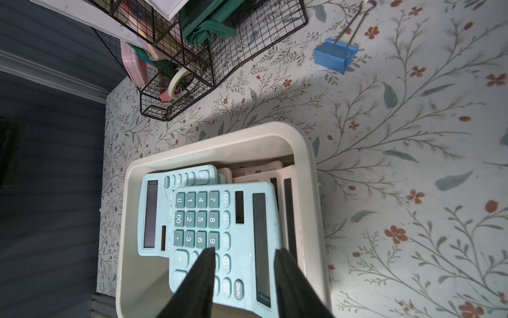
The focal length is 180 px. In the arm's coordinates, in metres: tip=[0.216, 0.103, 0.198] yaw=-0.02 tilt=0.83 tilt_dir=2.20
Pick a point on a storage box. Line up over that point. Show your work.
Storage box: pixel (267, 142)
Going straight down, the gripper lands at: (296, 228)
Error right in the image: about -0.018 m
Error up in the image: about 0.074 m
Image right, in the arm's axes = (cos(yaw), sin(yaw)) = (cos(-0.02), sin(-0.02)) = (1.000, -0.020)
Image up, in the arm's axes = (-sin(yaw), cos(yaw)) = (0.020, 1.000)
Move = error right * image right + error up * image up = -0.018 * (1.000, -0.020) + 0.074 * (0.020, 1.000) = (-0.017, 0.074) m
New position = tip + move = (0.216, 0.103) + (-0.017, 0.074) = (0.199, 0.177) m
Distance to move = sqrt((-0.017)^2 + 0.074^2) = 0.076 m
Lined up to begin with (within 0.02 m)? 0.076 >= 0.02, so no
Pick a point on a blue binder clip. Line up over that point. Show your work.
Blue binder clip: pixel (334, 54)
Going straight down, the gripper lands at: (296, 228)
Error right in the image: about 0.034 m
Error up in the image: about 0.208 m
Image right, in the arm's axes = (cos(yaw), sin(yaw)) = (cos(-0.02), sin(-0.02)) = (1.000, -0.020)
Image up, in the arm's axes = (-sin(yaw), cos(yaw)) = (0.020, 1.000)
Move = error right * image right + error up * image up = 0.034 * (1.000, -0.020) + 0.208 * (0.020, 1.000) = (0.038, 0.207) m
New position = tip + move = (0.216, 0.103) + (0.038, 0.207) = (0.254, 0.310) m
Distance to move = sqrt(0.038^2 + 0.207^2) = 0.210 m
Lined up to begin with (within 0.02 m)? 0.210 >= 0.02, so no
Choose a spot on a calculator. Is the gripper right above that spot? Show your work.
Calculator: pixel (223, 216)
Going straight down, the gripper lands at: (296, 228)
Error right in the image: about -0.082 m
Error up in the image: about 0.003 m
Image right, in the arm's axes = (cos(yaw), sin(yaw)) = (cos(-0.02), sin(-0.02)) = (1.000, -0.020)
Image up, in the arm's axes = (-sin(yaw), cos(yaw)) = (0.020, 1.000)
Move = error right * image right + error up * image up = -0.082 * (1.000, -0.020) + 0.003 * (0.020, 1.000) = (-0.082, 0.005) m
New position = tip + move = (0.216, 0.103) + (-0.082, 0.005) = (0.134, 0.108) m
Distance to move = sqrt((-0.082)^2 + 0.005^2) = 0.082 m
Lined up (within 0.02 m)? 0.082 >= 0.02, so no
